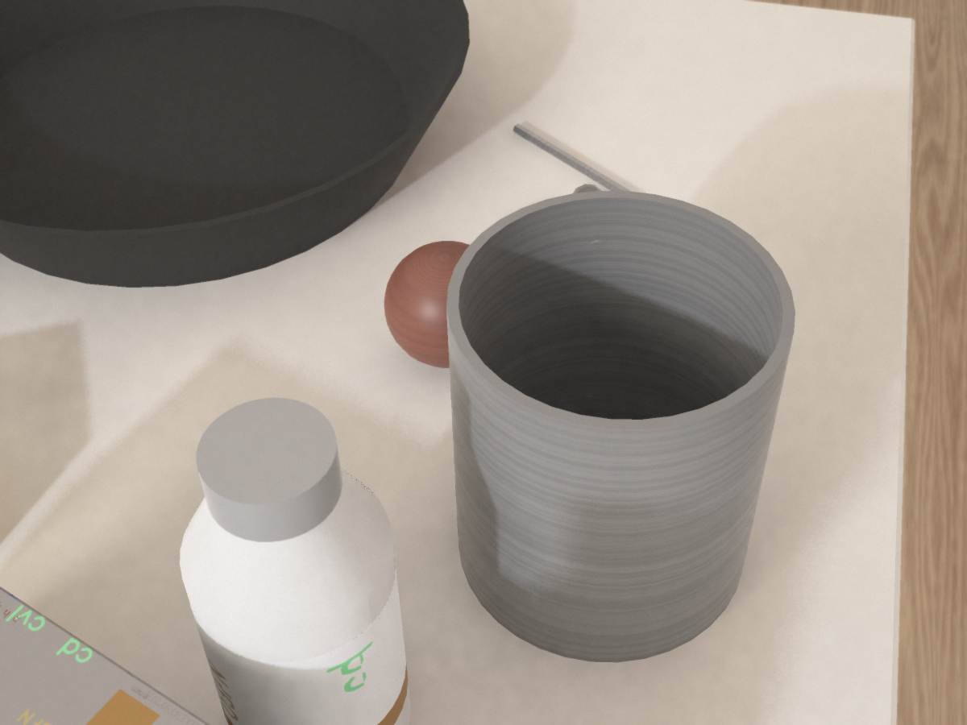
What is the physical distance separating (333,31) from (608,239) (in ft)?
0.90

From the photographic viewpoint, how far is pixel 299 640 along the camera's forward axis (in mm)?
292

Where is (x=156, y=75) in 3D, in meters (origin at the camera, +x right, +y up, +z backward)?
(-0.142, 0.125, -0.573)

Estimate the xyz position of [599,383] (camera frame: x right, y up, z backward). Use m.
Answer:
(0.036, -0.006, -0.411)

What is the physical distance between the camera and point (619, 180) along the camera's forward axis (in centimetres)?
52.3

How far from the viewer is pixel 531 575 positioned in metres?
0.35

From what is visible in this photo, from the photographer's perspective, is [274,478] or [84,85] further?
[84,85]

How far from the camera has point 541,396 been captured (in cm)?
41.0

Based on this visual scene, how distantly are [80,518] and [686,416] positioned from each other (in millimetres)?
206

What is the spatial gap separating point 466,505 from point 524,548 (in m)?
0.02

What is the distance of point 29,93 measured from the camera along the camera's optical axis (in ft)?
1.85

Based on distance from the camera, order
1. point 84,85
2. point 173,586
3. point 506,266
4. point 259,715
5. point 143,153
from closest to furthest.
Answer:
point 259,715, point 506,266, point 173,586, point 143,153, point 84,85

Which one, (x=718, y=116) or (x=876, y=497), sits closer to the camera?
(x=876, y=497)

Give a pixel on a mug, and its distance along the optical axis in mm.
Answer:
(618,345), 398 mm

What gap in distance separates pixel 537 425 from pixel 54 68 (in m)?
0.37

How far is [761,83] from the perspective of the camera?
0.57 m

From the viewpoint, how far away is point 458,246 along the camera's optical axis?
434 millimetres

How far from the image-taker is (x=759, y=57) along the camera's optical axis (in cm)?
58.2
